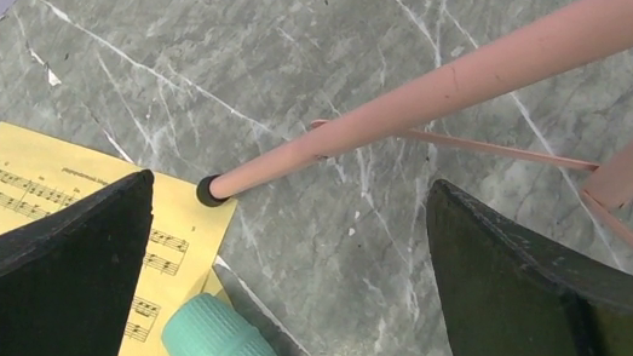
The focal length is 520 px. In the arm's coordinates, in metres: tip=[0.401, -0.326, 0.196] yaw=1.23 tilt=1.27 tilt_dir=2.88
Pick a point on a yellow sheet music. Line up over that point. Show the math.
Yellow sheet music: pixel (28, 189)
Spot straight below the gripper: (367, 262)
Error right in the image ≈ -0.233 m
Error up in the image ≈ 0.050 m
Image right, in the arm's axes = (cos(yaw), sin(yaw)) = (cos(1.23), sin(1.23)) = (0.334, 0.942)
Image up, in the arm's axes = (-sin(yaw), cos(yaw)) = (-0.942, 0.334)
Move = error right · image right + error up · image up = -0.233 · (0.334, 0.942) + 0.050 · (-0.942, 0.334) = (-0.125, -0.203) m
Goal = tip + move = (0.401, -0.326) + (-0.125, -0.203) = (0.276, -0.529) m
Distance to move = √((-0.125)² + (-0.203)²) = 0.238 m
Already lined up (within 0.02 m)? 0.238 ≥ 0.02, so no
